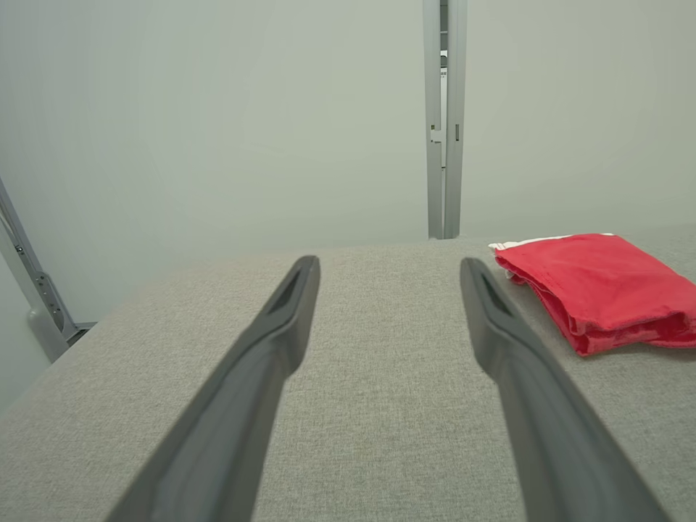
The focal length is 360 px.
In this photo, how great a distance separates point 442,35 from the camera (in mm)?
665

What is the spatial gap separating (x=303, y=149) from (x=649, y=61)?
0.74 meters

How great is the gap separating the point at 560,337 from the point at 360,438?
0.19 metres

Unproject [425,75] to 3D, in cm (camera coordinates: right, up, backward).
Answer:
(15.6, 37.8, -69.1)

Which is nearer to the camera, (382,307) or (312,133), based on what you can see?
(382,307)

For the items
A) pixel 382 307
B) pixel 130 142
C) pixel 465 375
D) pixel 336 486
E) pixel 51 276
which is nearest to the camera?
pixel 336 486

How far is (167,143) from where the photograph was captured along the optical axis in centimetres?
78.4

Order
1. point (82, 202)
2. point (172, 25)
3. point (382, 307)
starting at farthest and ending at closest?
point (82, 202), point (172, 25), point (382, 307)

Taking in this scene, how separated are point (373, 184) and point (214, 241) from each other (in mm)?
411

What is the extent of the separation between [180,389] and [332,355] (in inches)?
5.20

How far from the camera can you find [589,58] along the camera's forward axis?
0.65 metres

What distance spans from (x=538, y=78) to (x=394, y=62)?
0.972 feet

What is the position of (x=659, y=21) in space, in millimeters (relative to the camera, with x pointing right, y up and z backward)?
(614, 475, -605)

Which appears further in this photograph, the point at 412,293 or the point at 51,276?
the point at 51,276

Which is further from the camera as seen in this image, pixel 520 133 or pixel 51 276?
pixel 51 276

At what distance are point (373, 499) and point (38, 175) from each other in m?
1.01

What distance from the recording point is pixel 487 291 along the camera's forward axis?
9.5cm

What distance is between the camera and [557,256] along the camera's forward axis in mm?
332

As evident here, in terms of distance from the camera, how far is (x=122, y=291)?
0.97 meters

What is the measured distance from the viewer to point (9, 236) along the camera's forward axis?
0.70 metres

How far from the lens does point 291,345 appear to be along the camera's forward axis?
0.271ft

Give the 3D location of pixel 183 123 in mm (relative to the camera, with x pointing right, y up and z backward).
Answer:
(-346, 292, -762)

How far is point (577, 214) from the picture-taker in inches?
31.37
